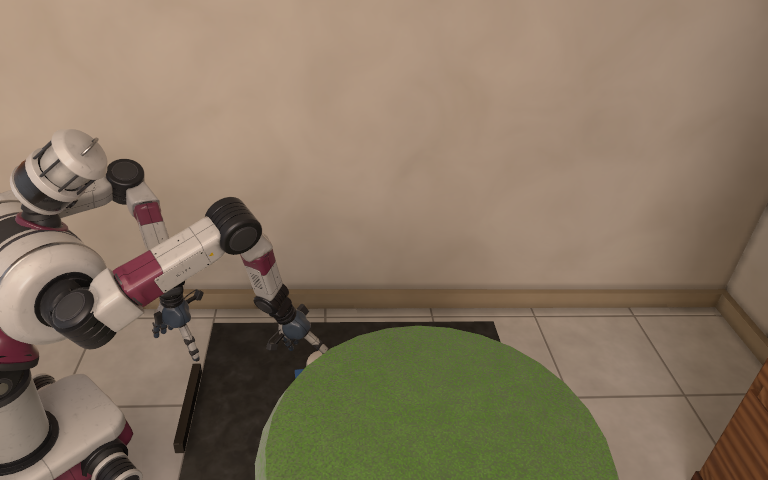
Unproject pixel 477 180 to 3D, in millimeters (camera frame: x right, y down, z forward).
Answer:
(396, -252, 2547)

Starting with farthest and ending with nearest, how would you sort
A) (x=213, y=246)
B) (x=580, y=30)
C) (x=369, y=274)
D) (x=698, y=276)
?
(x=698, y=276)
(x=369, y=274)
(x=580, y=30)
(x=213, y=246)

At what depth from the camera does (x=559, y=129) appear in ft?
8.02

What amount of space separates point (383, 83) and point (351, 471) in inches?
63.44

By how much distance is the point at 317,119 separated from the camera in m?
2.33

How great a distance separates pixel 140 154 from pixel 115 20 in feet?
1.67

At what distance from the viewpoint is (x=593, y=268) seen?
2876mm

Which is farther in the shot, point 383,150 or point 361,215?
point 361,215

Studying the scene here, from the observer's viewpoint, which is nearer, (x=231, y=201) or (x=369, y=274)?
(x=231, y=201)

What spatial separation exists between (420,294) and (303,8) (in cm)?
136.6

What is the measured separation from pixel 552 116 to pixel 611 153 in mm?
332

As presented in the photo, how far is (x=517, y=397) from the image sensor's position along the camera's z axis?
1144mm

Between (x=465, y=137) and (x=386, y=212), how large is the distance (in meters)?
0.47

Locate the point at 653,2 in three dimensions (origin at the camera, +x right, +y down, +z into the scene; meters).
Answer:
(0.979, -0.863, 2.185)

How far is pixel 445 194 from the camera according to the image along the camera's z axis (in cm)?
257.2

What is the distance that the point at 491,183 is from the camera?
2561mm

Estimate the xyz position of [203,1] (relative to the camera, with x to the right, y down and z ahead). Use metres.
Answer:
(-0.617, -0.815, 2.055)

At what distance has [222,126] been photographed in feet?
7.59

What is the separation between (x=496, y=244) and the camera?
2747mm

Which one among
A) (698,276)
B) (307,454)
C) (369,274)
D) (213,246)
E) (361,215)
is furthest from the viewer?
(698,276)

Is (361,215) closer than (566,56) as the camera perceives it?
No

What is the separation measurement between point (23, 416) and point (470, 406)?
103.6 centimetres

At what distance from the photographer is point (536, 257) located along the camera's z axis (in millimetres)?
2809
